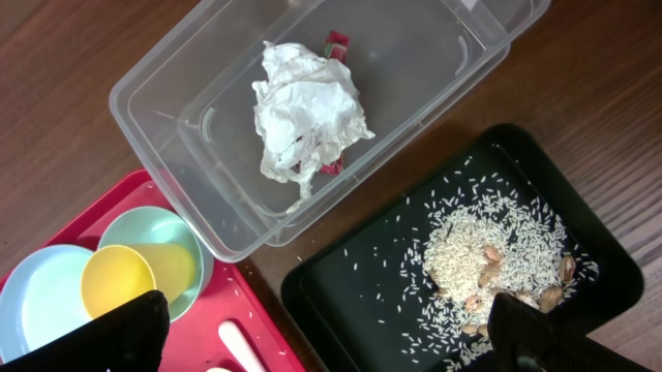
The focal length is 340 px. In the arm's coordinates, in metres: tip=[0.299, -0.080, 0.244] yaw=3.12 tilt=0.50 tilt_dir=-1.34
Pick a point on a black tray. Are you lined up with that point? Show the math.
Black tray: pixel (334, 306)
Going straight down, the gripper lands at: (361, 231)
Offset right in the picture ≈ -0.028 m
Offset up in the picture ≈ -0.079 m
Picture right, in the arm's axes = (cos(yaw), sin(yaw)) = (cos(3.12), sin(3.12)) = (-1.000, 0.022)
Picture up, in the arm's axes = (-sin(yaw), cos(yaw)) = (-0.022, -1.000)
Move = offset right * picture right + offset up * picture up = -0.028 * (-1.000, 0.022) + (-0.079) * (-0.022, -1.000) = (0.030, 0.078) m
New position = tip + move = (0.299, -0.080) + (0.030, 0.078) = (0.329, -0.002) m
Distance to move = sqrt(0.030^2 + 0.078^2) = 0.084 m
Lined up (within 0.02 m)? 0.084 >= 0.02, so no
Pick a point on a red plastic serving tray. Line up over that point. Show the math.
Red plastic serving tray: pixel (197, 351)
Going straight down, the gripper lands at: (361, 231)
Offset right in the picture ≈ -0.182 m
Offset up in the picture ≈ -0.137 m
Picture right, in the arm's axes = (cos(yaw), sin(yaw)) = (cos(3.12), sin(3.12)) = (-1.000, 0.022)
Picture up, in the arm's axes = (-sin(yaw), cos(yaw)) = (-0.022, -1.000)
Move = offset right * picture right + offset up * picture up = -0.182 * (-1.000, 0.022) + (-0.137) * (-0.022, -1.000) = (0.185, 0.133) m
New position = tip + move = (0.299, -0.080) + (0.185, 0.133) = (0.484, 0.053) m
Distance to move = sqrt(0.185^2 + 0.133^2) = 0.228 m
Lined up to begin with (within 0.02 m)? 0.228 >= 0.02, so no
